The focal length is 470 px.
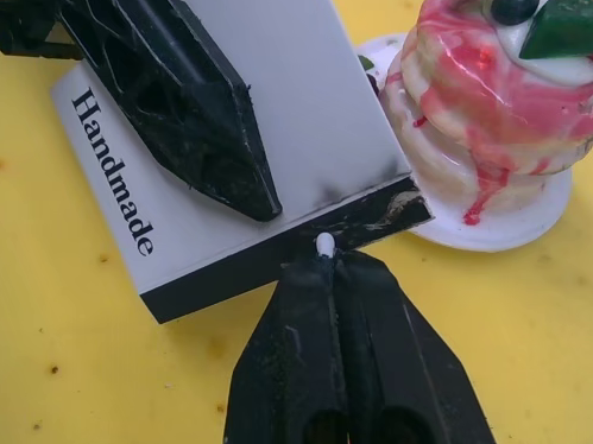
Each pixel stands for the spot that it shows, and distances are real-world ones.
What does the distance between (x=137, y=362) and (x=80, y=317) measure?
0.083 feet

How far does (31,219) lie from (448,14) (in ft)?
0.558

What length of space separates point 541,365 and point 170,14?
18.9 centimetres

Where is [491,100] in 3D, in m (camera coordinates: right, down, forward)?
(0.067, -0.042, 0.159)

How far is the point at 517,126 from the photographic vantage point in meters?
0.159

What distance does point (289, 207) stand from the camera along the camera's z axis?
108 millimetres

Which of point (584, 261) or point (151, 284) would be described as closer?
point (151, 284)

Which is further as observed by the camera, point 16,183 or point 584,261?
point 584,261

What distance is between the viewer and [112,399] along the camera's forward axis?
0.150 meters

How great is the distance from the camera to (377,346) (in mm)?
67

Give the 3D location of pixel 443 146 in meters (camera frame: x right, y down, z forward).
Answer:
(0.058, -0.030, 0.183)

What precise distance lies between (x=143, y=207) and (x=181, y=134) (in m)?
0.028

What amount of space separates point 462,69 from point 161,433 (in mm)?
160

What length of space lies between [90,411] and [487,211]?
0.168m

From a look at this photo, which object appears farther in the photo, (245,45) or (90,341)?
(90,341)

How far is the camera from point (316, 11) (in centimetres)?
9.8

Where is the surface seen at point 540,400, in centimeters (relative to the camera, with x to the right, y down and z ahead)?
(9.7, 7.1, 18.3)

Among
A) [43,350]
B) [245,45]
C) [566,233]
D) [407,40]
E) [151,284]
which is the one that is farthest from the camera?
[566,233]

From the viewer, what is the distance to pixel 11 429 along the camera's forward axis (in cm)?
13.9

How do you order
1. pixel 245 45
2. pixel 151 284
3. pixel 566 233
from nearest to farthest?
pixel 245 45 < pixel 151 284 < pixel 566 233

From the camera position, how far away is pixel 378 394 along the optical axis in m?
0.061

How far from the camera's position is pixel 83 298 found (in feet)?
0.526

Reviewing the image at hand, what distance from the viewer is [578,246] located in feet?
0.727
